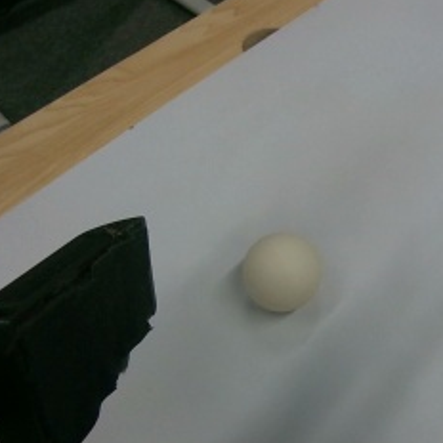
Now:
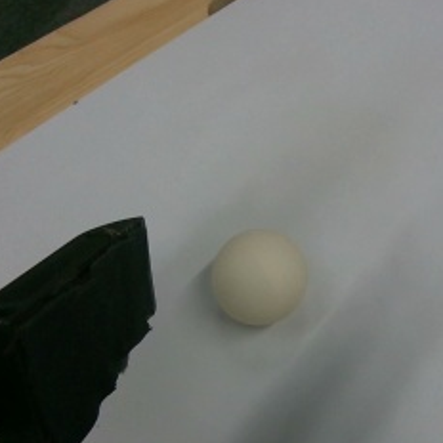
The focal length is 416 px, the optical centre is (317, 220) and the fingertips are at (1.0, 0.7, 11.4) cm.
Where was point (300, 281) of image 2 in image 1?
[315, 276]
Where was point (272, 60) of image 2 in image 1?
[297, 89]
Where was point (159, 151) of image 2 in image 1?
[199, 169]
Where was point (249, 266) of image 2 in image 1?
[273, 262]
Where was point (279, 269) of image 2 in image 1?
[297, 265]
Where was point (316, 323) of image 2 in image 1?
[328, 316]
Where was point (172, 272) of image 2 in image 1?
[209, 269]
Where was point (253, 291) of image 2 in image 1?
[275, 283]
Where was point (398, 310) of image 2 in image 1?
[402, 308]
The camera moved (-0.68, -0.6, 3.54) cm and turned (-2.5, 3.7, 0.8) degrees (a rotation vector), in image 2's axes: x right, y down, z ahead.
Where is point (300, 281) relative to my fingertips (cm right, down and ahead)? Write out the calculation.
Match in image 1: (315, 276)
Lens distortion: small
Without the rotation = (315, 276) rotated by (2.5, -3.7, -0.8) degrees = (289, 258)
Shift in y = 258 - 281 = -23 px
Pixels from centre = 258 - 220 = 38 px
Depth = (focal length × move down - pixels from centre × move ahead) / shift = (416 × (-0.6) - 38 × 3.54) / (-23) = (-249.6 - 134.52) / (-23) = -384.12 / (-23) = 16.7 cm
Right of the camera = (x - centre x) × depth / focal length = (300 - 317) × 16.7 / 416 = -0.7 cm
Down from the camera = (y - centre y) × depth / focal length = (281 - 220) × 16.7 / 416 = 2.4 cm
From the fingertips = (right, down, depth) - fingertips = (-0.7, 2.4, 16.7) - (1.0, 0.7, 11.4) = (-1.7, 1.7, 5.3) cm
Would the fingertips close on that exact spot? no
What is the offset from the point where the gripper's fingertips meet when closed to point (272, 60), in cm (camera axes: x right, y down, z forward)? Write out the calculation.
Match in image 1: (297, 89)
Lens distortion: small
Without the rotation = (297, 89) rotated by (2.5, -3.7, -0.8) degrees = (267, 68)
Shift in y = 68 - 60 = 8 px, too small to triangulate
Depth by eye ≈ 27.4 cm
Right of the camera = (x - centre x) × depth / focal length = (272 - 317) × 27.4 / 416 = -3.0 cm
Down from the camera = (y - centre y) × depth / focal length = (60 - 220) × 27.4 / 416 = -10.5 cm
From the fingertips = (right, down, depth) - fingertips = (-3.0, -10.5, 27.4) - (1.0, 0.7, 11.4) = (-4.0, -11.2, 16.0) cm
Would the fingertips close on that exact spot? no
